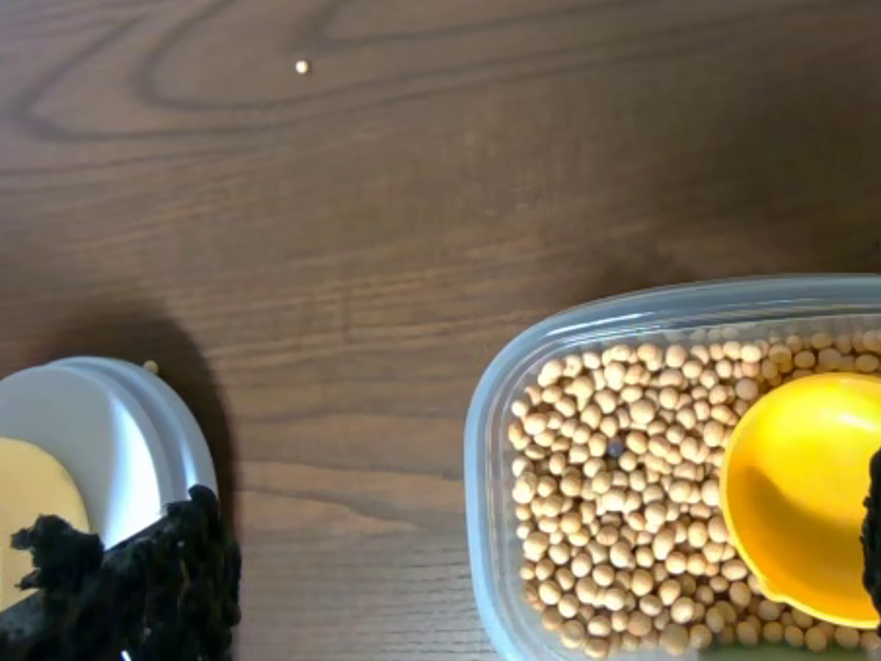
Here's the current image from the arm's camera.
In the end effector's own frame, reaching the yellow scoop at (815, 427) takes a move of 3.2 inches to the right, 1.3 inches down and 3.1 inches forward.
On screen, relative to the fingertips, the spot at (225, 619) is lower.
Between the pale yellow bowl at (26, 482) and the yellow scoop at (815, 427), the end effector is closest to the yellow scoop.
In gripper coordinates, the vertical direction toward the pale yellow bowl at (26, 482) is down.
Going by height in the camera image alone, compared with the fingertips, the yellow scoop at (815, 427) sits higher.
